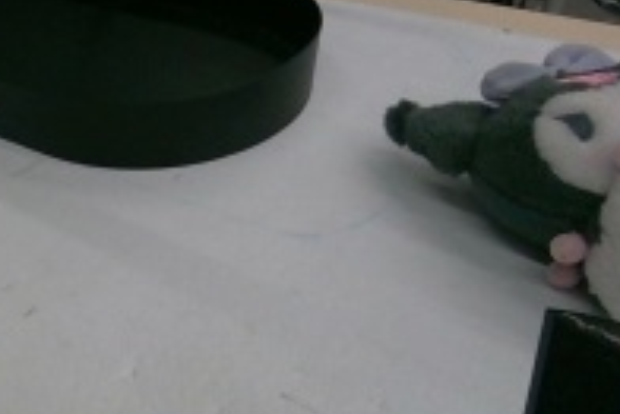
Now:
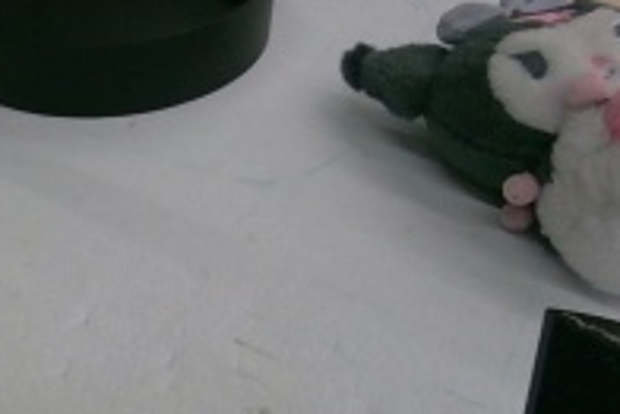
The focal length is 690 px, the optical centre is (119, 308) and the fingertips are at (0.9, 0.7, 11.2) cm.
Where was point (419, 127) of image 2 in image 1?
[463, 183]
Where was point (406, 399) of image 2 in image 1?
out of view
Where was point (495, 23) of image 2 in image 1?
[539, 84]
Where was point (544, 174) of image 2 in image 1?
[592, 234]
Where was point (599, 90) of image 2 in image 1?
out of view
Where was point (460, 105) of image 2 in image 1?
[505, 164]
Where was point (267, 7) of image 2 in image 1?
[310, 62]
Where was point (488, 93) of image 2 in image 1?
[534, 153]
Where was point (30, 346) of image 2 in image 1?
[79, 395]
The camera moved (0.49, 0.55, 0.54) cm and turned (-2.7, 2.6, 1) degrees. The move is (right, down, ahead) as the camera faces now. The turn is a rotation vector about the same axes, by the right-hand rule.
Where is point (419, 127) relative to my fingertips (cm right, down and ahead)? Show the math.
In image 1: (463, 183)
Lens distortion: small
With the camera's turn undone = (463, 183) rotated by (2.7, -2.6, -1) degrees = (425, 146)
Shift in y = 146 - 127 = 19 px
Pixels from centre = 146 - 308 = -162 px
Depth = (focal length * move down - pixels from centre * move ahead) / shift = (690 * 0.55 - (-162) * 0.54) / 19 = (379.5 - (-87.48)) / 19 = 466.98 / 19 = 24.6 cm
Right of the camera = (x - centre x) * depth / focal length = (419 - 119) * 24.6 / 690 = 10.7 cm
Down from the camera = (y - centre y) * depth / focal length = (127 - 308) * 24.6 / 690 = -6.5 cm
Offset = (right, down, depth) - fingertips = (10.7, -6.5, 24.6) - (0.9, 0.7, 11.2) = (9.8, -7.2, 13.4) cm
Between the fingers? no
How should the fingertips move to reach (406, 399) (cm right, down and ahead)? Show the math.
In image 1: out of view, so can't triangulate
Estimated depth ≈ 17.5 cm
Right of the camera = (x - centre x) * depth / focal length = (406 - 119) * 17.5 / 690 = 7.3 cm
Down from the camera = (y - centre y) * depth / focal length = (399 - 308) * 17.5 / 690 = 2.3 cm
Offset = (right, down, depth) - fingertips = (7.3, 2.3, 17.5) - (0.9, 0.7, 11.2) = (6.4, 1.6, 6.3) cm
Between the fingers? no
